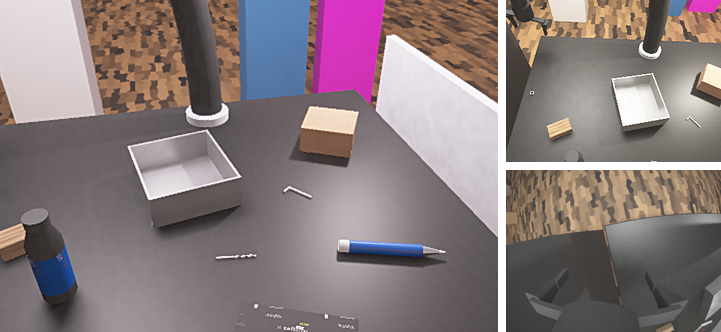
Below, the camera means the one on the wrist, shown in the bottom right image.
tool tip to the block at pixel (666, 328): 36 cm.
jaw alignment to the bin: Right 35 cm, then down 15 cm.
